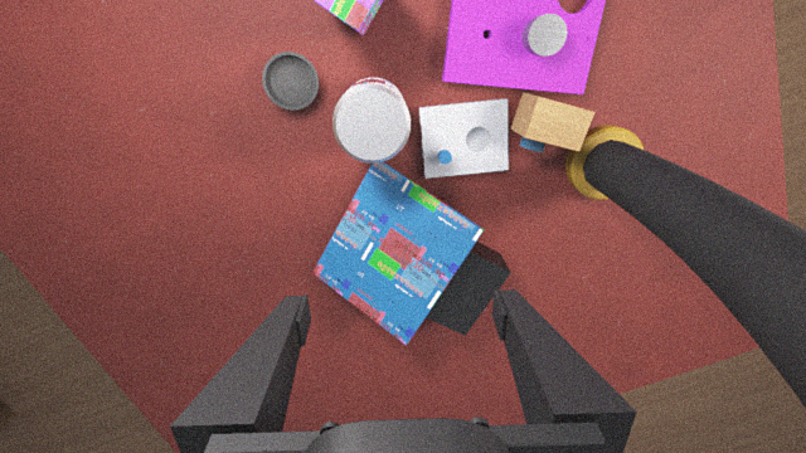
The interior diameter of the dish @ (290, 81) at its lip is 55 mm.
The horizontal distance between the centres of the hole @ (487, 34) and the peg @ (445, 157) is 140 mm.
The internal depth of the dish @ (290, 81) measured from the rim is 12 mm.
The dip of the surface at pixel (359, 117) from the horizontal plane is 0 degrees.
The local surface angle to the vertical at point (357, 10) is 90 degrees.
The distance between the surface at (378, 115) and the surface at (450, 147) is 140 mm.
